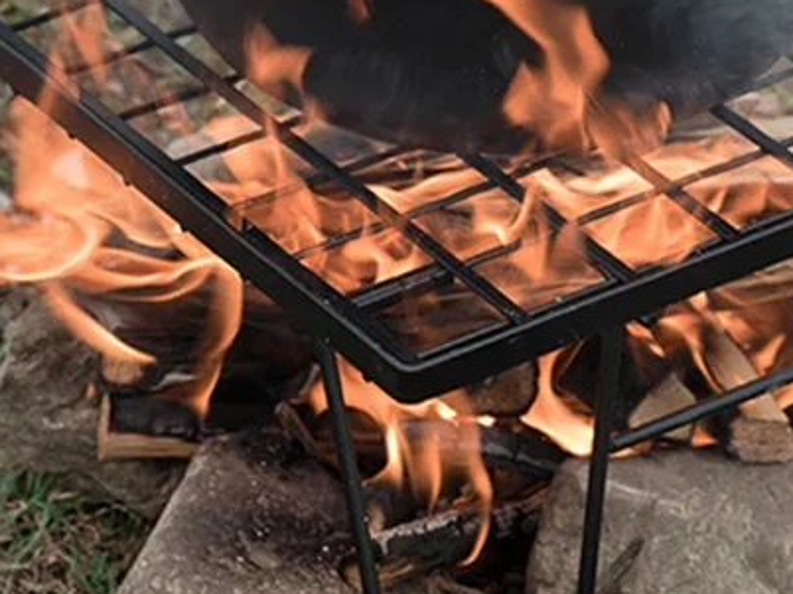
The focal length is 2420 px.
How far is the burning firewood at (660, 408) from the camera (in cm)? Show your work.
Edges: (673, 372), (672, 444)
Physical span ≈ 8.2 cm
Apparent span = sqrt((673 - 672)^2 + (444 - 372)^2) = 72 px
Depth = focal length * physical span / apparent span = 2420 * 8.2 / 72 = 275.6 cm
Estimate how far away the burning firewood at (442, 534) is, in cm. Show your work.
Edges: (338, 570), (534, 525)
Physical span ≈ 22.0 cm
Apparent span = sqrt((534 - 338)^2 + (570 - 525)^2) = 201 px
Depth = focal length * physical span / apparent span = 2420 * 22.0 / 201 = 264.9 cm
